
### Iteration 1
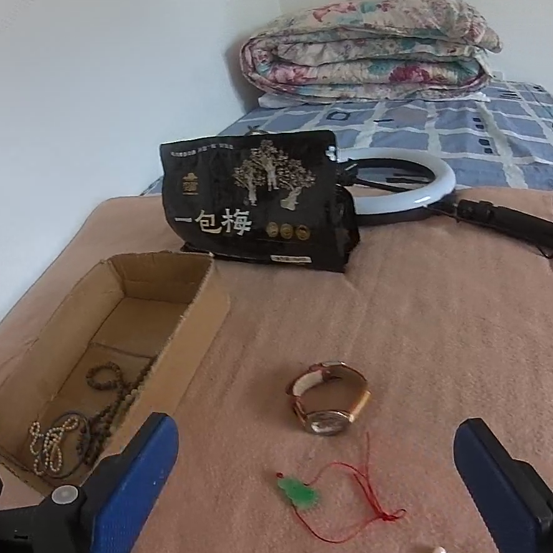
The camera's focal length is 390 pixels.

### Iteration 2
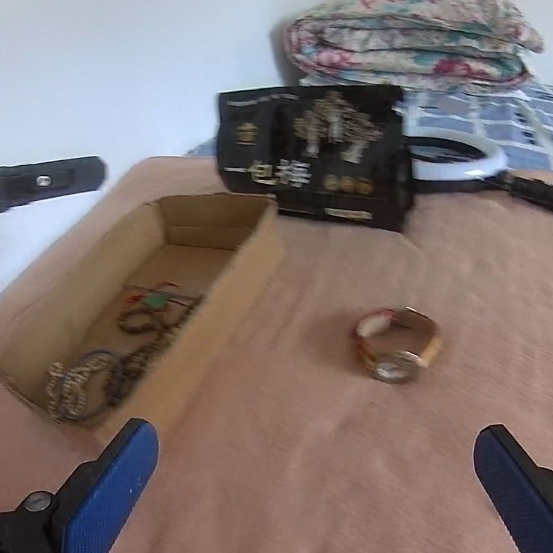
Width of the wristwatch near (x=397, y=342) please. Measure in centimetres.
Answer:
6.1 cm
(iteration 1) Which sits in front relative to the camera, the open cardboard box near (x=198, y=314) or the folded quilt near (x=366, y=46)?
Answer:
The open cardboard box
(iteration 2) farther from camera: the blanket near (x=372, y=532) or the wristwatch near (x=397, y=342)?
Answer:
The wristwatch
